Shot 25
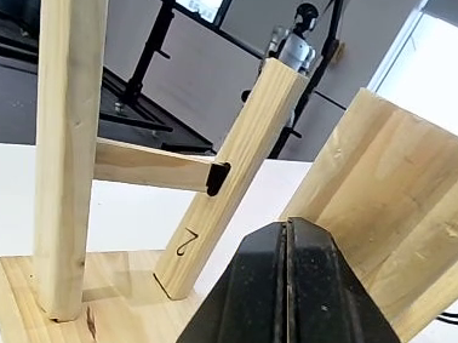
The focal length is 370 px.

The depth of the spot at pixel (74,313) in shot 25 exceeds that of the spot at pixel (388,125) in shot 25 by 16 centimeters.
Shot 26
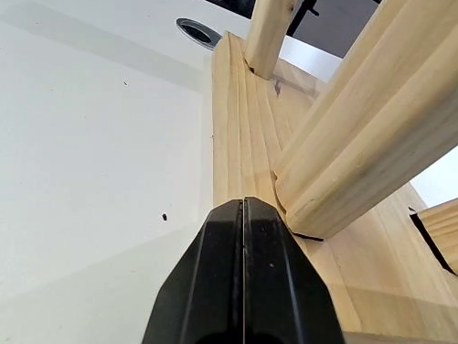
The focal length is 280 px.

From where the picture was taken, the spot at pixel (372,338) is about 9 centimeters away.
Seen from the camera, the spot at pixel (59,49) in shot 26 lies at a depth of 17 centimeters.
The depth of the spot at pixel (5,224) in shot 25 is 36 centimeters.
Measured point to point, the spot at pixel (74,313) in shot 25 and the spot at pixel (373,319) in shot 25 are 25 centimeters apart.
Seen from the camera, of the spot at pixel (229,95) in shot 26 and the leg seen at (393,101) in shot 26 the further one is the spot at pixel (229,95) in shot 26.
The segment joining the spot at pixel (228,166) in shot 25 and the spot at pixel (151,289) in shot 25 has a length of 12 centimeters.
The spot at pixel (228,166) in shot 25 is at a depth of 29 centimeters.
